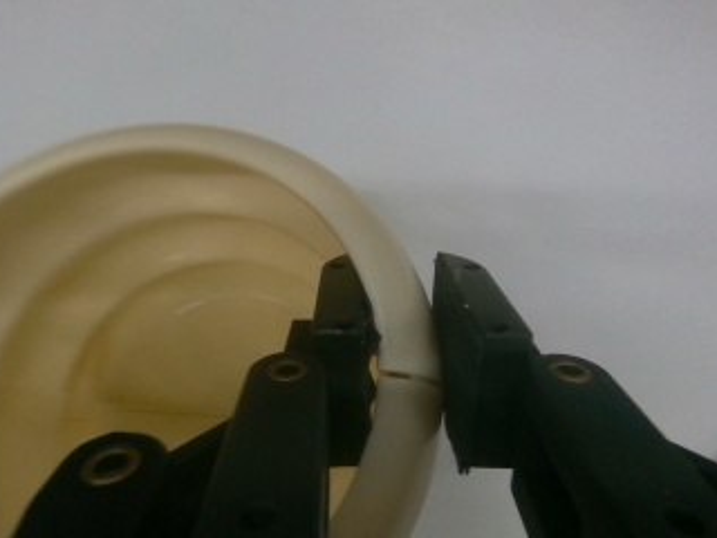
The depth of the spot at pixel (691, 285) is 19.6 centimetres.
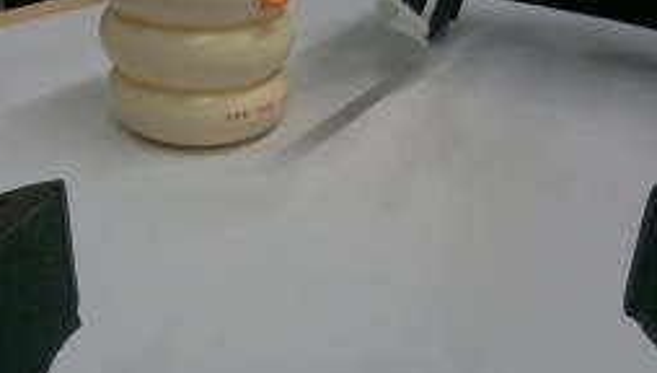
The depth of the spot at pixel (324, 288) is 22.1 centimetres.
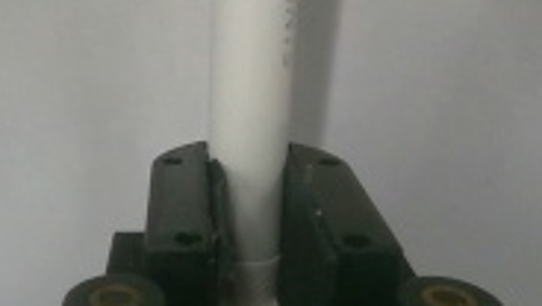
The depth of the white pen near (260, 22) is 7.9 centimetres.
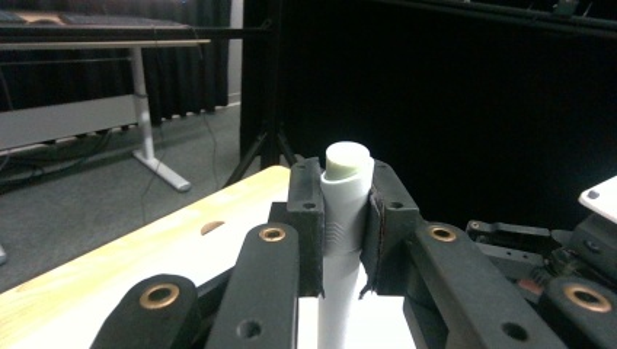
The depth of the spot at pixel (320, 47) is 127.4 centimetres.
